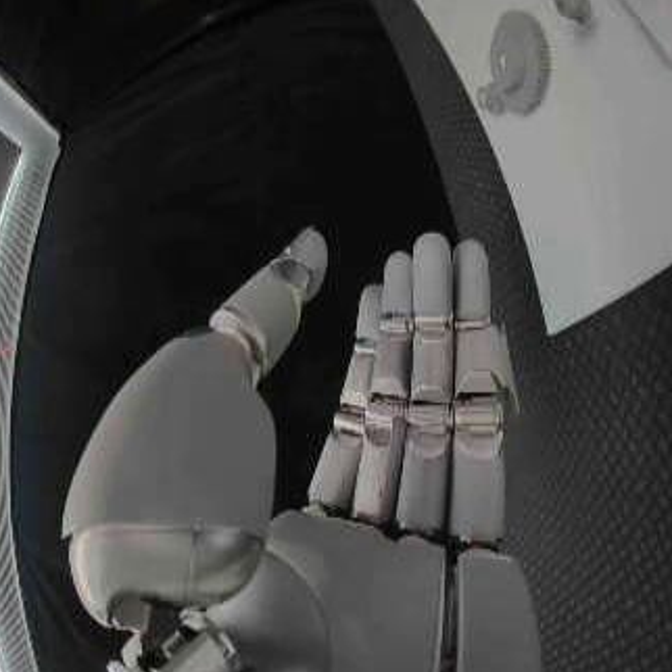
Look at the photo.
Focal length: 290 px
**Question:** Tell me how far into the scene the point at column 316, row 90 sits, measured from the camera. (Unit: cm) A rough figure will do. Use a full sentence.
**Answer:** The distance from the camera to the point at column 316, row 90 is 87 centimetres.

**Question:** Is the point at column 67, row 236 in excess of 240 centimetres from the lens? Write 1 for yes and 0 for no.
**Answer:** 0

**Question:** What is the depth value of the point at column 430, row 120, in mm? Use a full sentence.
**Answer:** In camera coordinates, the point at column 430, row 120 has a depth of 373 millimetres.

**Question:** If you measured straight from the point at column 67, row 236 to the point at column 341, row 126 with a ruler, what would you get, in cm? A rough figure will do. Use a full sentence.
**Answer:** The direct distance between the point at column 67, row 236 and the point at column 341, row 126 works out to 134 centimetres.

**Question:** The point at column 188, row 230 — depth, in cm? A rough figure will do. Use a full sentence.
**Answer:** In camera coordinates, the point at column 188, row 230 has a depth of 81 centimetres.

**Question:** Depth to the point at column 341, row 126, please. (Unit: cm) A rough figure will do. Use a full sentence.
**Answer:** Looking through the camera, the point at column 341, row 126 is about 81 centimetres away.

